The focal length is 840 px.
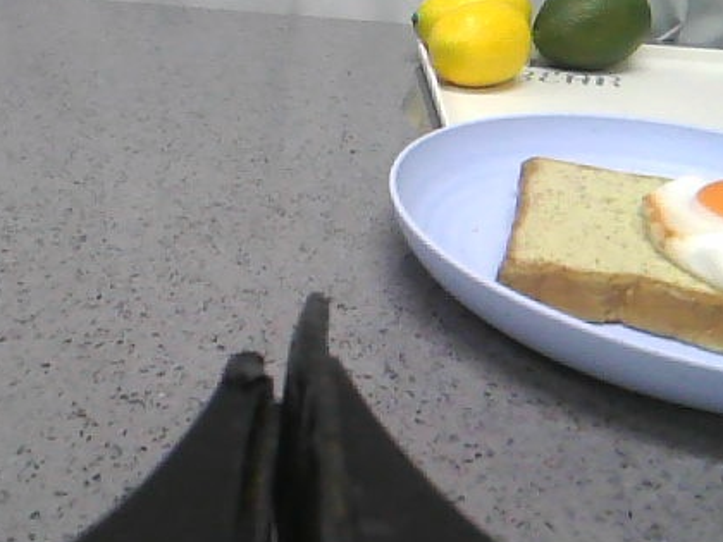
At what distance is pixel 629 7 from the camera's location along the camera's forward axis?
1.985 feet

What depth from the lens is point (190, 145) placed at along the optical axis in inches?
17.13

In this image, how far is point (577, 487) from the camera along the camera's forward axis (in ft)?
0.768

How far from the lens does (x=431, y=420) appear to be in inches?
9.95

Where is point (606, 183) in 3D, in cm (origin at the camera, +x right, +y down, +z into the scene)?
(10.4, -3.8, 36.8)

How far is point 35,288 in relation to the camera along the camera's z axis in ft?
0.965

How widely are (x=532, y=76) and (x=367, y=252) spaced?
12.48 inches

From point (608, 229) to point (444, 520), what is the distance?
10.24 inches

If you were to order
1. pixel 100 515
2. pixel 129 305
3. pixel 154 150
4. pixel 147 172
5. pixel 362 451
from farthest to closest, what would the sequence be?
pixel 154 150 > pixel 147 172 > pixel 129 305 > pixel 100 515 > pixel 362 451

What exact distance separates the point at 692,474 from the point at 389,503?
0.617 ft

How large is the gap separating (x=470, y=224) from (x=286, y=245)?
80 mm

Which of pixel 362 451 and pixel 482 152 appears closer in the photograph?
pixel 362 451

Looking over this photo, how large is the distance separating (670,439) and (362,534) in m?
0.206

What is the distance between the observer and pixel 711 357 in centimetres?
29.5

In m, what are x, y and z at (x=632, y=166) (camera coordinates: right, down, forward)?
(0.133, -0.052, 0.426)

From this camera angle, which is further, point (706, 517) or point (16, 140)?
point (16, 140)

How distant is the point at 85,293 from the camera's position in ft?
0.969

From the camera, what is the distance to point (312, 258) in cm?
33.5

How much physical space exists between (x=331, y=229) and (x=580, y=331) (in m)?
0.137

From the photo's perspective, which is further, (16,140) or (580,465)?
(16,140)

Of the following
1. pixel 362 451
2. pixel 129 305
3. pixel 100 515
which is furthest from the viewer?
pixel 129 305

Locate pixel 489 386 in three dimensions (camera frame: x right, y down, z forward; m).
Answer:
(0.040, 0.036, 0.271)

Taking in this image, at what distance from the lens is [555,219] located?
330mm
